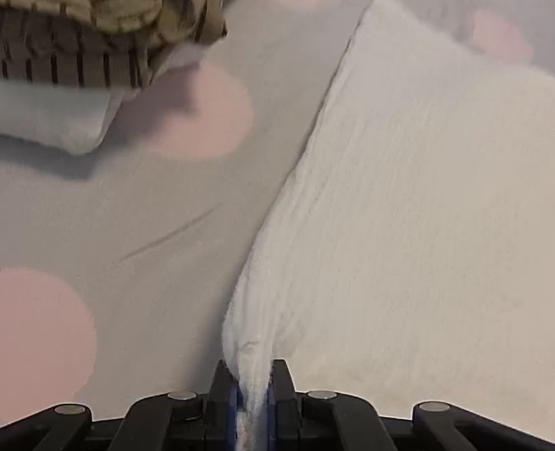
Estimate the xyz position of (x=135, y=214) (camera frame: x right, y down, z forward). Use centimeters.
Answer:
(-6.7, -0.6, 24.1)

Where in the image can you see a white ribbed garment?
(480, 217)

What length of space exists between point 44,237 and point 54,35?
91 millimetres

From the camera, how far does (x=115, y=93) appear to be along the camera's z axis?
228 millimetres

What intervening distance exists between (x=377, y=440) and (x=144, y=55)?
191 mm

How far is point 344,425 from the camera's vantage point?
3.44 inches

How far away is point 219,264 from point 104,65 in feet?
0.343

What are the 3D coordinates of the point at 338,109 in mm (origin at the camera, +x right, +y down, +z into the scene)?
(35, -66, 290)

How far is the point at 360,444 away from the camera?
0.080m

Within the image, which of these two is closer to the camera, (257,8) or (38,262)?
(38,262)

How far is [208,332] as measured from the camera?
0.742 ft

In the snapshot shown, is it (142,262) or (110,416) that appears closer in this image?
(110,416)

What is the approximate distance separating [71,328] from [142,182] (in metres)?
0.079

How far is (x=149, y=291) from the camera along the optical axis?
0.744ft

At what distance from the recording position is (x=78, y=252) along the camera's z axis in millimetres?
225

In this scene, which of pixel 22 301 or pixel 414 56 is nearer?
pixel 22 301

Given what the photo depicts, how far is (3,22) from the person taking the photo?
0.182m

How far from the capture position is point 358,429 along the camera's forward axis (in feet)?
0.282
